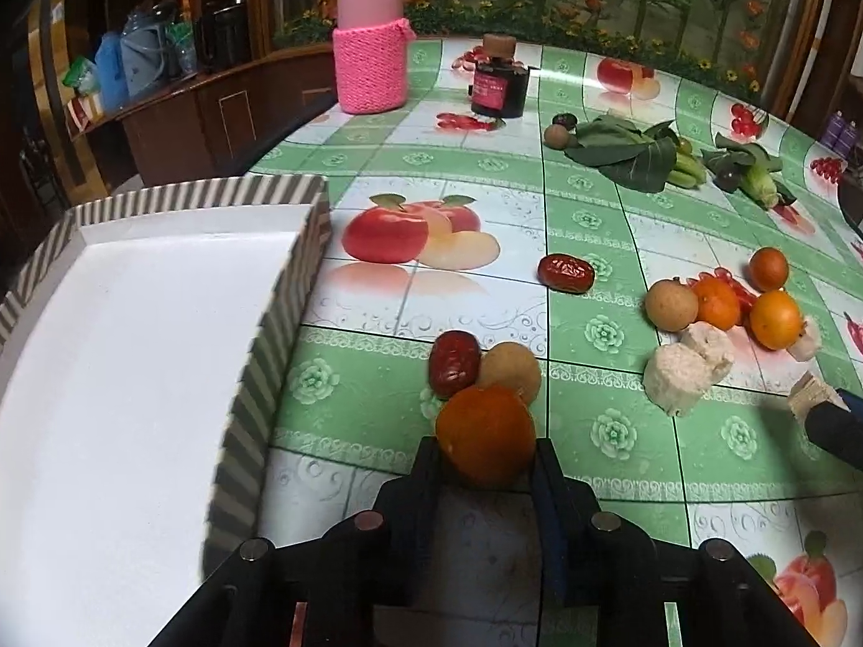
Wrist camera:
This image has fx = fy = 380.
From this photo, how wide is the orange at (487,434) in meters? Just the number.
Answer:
0.03
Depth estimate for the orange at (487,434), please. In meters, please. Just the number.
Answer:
0.11
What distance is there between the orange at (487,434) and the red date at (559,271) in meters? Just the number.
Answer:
0.11
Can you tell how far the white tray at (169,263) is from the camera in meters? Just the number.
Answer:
0.16
